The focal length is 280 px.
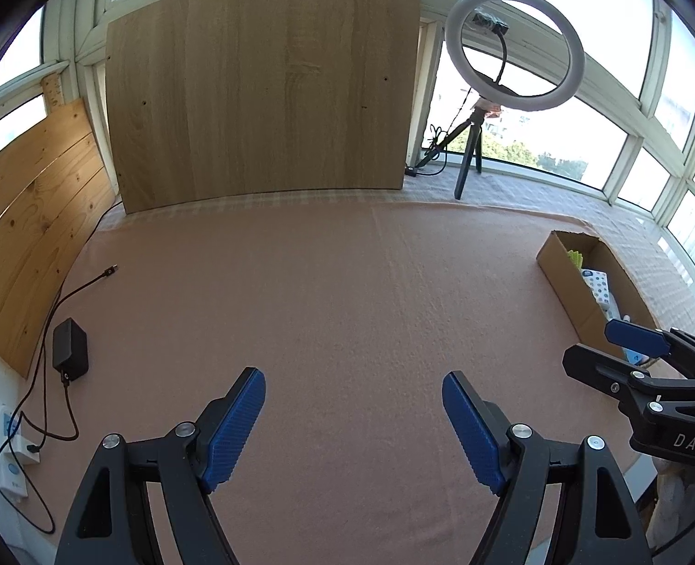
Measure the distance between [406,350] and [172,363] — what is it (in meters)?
0.255

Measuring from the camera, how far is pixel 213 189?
1.489 feet

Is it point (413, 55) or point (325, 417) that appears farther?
point (413, 55)

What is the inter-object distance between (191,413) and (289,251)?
0.240 m

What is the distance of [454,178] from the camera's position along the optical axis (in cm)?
58.5

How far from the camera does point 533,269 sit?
0.396 metres

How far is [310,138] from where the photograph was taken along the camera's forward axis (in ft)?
1.420

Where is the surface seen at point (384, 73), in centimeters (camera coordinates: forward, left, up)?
(37.5, -5.8, 34.9)

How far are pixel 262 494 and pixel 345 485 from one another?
0.237ft

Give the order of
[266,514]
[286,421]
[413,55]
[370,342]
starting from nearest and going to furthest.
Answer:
[266,514] → [286,421] → [370,342] → [413,55]

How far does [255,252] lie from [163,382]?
20.9 cm

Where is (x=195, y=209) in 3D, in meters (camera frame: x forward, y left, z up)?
(0.443, 0.270, 0.132)

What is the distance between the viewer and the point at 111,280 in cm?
32.4

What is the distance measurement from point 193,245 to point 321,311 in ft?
0.753

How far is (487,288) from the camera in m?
0.359

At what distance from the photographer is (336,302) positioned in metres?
0.327

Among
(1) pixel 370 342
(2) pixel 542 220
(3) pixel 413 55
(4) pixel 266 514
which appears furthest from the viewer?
(2) pixel 542 220

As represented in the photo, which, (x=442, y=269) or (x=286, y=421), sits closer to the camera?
(x=286, y=421)

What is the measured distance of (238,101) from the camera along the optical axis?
1.211ft

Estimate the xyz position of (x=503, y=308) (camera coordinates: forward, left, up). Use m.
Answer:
(0.336, -0.208, -0.034)

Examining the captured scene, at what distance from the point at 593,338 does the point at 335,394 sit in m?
0.353

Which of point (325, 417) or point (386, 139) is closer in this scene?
point (325, 417)

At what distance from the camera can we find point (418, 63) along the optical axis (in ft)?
1.394
